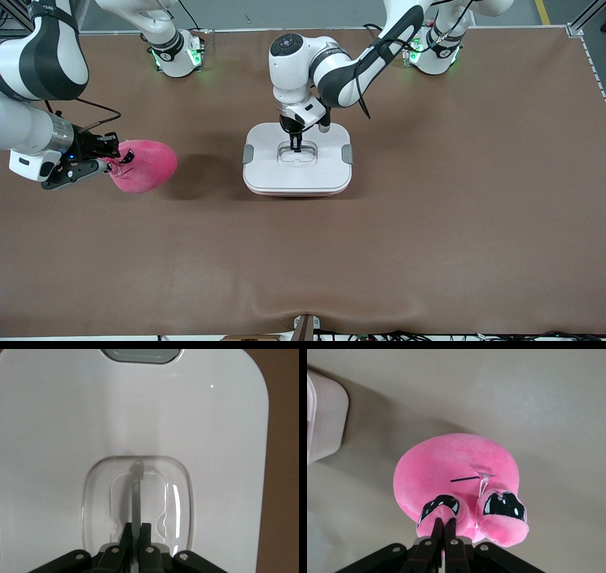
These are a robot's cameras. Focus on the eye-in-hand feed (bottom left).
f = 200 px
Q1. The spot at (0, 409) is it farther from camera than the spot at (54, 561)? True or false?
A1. true

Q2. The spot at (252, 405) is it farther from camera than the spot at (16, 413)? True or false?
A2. true

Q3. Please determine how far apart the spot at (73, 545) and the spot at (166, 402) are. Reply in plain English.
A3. It's about 156 mm.

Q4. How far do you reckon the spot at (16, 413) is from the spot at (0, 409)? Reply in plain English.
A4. It's about 12 mm.

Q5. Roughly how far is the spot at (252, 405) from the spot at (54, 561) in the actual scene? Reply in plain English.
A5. Roughly 213 mm in a straight line.

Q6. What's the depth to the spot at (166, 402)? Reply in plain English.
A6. Maybe 187 mm.

